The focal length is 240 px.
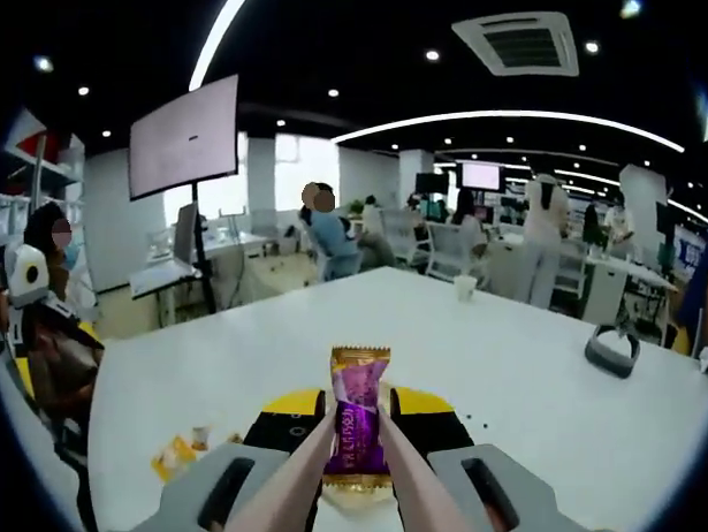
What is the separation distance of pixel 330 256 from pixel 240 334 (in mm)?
1421

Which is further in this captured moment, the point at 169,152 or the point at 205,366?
the point at 169,152

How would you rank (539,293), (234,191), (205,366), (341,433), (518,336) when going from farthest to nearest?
(234,191)
(539,293)
(518,336)
(205,366)
(341,433)

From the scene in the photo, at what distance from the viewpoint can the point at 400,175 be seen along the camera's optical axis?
614.1 centimetres

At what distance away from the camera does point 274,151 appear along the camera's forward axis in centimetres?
456.3

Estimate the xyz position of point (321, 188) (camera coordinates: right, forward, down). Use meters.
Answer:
(-0.245, 1.778, -0.591)

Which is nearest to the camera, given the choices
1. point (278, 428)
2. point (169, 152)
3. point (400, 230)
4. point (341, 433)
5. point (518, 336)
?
point (278, 428)

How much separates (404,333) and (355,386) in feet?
1.546

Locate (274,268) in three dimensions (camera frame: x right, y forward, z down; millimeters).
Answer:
(-1325, 3925, 42)

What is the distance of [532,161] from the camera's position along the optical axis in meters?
4.450

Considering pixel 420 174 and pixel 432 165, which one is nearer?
pixel 420 174

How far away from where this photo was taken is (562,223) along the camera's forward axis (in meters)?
1.387

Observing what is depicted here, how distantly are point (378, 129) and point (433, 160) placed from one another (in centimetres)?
211.5

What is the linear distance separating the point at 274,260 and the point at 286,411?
458.2cm

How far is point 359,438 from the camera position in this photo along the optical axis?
0.285ft

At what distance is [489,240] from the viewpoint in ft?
7.382

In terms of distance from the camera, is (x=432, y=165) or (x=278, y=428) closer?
(x=278, y=428)

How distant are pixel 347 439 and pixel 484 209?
2.870m

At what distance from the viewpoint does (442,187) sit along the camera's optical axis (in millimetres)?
3398

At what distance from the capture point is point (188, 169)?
63.1 cm

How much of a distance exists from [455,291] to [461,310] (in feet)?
0.515

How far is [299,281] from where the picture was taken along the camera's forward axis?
3363 mm

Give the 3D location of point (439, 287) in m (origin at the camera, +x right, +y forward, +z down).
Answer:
(0.319, 0.872, 0.078)
